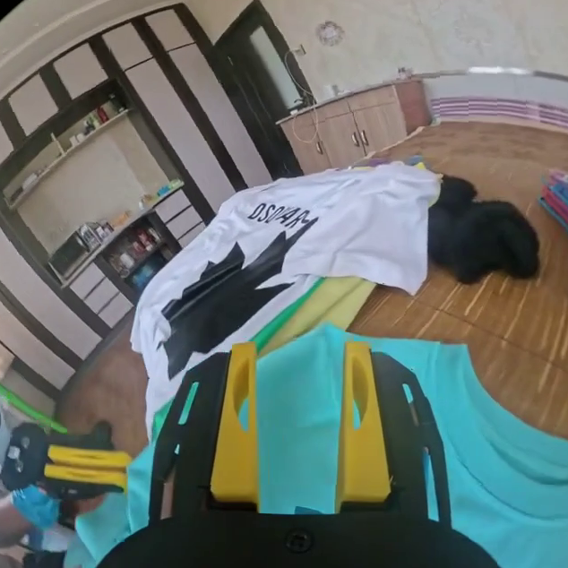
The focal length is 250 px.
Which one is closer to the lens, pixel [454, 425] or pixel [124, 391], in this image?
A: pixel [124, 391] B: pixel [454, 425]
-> B
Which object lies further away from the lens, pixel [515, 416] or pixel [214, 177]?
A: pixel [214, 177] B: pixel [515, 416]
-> A
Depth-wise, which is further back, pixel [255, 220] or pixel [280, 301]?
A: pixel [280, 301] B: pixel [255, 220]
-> B
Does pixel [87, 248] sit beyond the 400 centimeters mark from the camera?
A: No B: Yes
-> A
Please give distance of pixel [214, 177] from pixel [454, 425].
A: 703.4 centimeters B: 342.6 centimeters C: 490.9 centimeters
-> B
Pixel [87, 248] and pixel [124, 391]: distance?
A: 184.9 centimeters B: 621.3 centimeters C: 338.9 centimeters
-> A
